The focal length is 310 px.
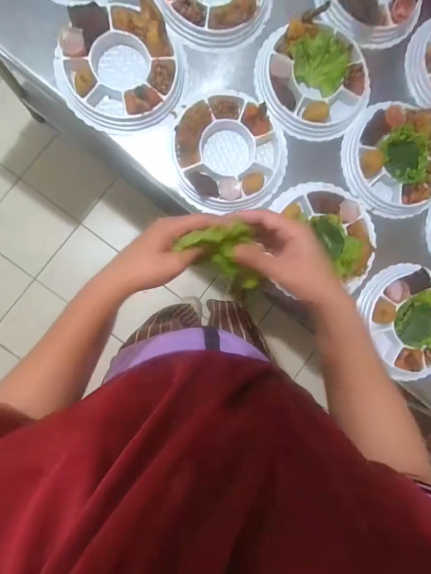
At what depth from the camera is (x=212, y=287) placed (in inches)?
53.66

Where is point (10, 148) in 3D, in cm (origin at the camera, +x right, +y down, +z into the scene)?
(-86.8, -58.8, 129.2)

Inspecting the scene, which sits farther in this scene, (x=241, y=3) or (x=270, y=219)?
(x=241, y=3)

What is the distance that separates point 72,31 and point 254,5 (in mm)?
325

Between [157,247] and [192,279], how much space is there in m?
1.080

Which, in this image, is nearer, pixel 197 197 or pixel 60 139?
pixel 197 197

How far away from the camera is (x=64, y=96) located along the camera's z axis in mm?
541

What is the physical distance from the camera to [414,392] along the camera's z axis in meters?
0.668

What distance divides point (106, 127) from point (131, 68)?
0.379 feet

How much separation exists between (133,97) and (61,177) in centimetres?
91.6

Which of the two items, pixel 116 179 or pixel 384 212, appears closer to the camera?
pixel 384 212

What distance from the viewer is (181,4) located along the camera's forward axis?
0.547 metres

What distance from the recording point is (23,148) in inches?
48.82

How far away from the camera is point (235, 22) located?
1.839 feet

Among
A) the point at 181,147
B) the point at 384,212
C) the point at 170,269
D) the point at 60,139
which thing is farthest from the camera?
the point at 60,139

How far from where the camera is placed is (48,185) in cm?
129.5

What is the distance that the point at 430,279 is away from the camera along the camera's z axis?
60.2 cm

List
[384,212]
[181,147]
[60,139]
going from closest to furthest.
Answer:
[181,147] → [384,212] → [60,139]

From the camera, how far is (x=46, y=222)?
1326 millimetres

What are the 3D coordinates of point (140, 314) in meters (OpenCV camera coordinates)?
(-0.315, 0.116, 1.281)

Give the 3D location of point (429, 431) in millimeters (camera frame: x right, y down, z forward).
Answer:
(895, 603, 1278)

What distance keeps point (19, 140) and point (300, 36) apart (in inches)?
45.85

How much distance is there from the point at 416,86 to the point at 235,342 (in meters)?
0.641
